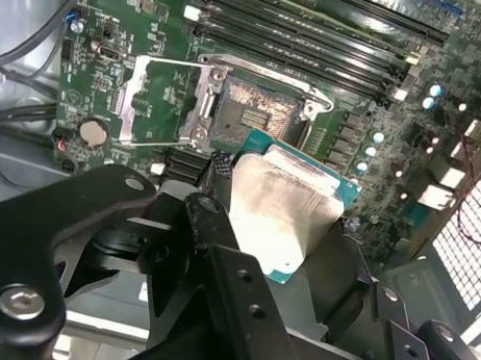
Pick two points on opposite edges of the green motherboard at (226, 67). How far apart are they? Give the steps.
Actual span ~ 27.9 cm
Edge pixels: (81, 23), (456, 138)
Span in the image = sqrt((456 - 81)**2 + (138 - 23)**2) = 392 px
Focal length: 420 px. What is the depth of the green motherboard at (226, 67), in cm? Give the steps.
Depth = focal length * actual span / span in the image = 420 * 27.9 / 392 = 29.9 cm
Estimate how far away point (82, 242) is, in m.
0.086
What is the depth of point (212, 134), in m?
0.314
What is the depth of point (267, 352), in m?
0.070
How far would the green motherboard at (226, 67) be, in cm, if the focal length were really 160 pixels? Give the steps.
Depth = focal length * actual span / span in the image = 160 * 27.9 / 392 = 11.4 cm
